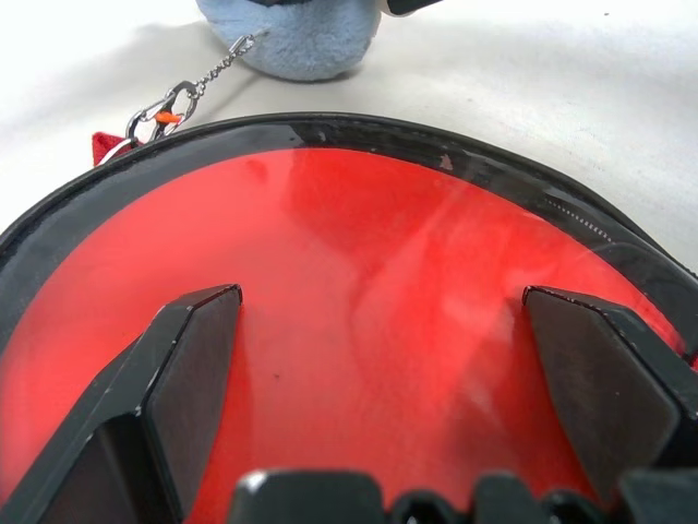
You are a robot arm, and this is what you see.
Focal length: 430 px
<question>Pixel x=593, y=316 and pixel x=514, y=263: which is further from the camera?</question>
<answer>pixel x=514, y=263</answer>
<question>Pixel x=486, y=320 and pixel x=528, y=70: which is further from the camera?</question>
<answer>pixel x=528, y=70</answer>
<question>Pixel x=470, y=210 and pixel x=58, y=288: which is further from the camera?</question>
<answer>pixel x=470, y=210</answer>
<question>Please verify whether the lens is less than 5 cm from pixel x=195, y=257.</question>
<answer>no</answer>
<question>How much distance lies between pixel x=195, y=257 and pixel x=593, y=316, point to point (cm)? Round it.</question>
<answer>10 cm</answer>
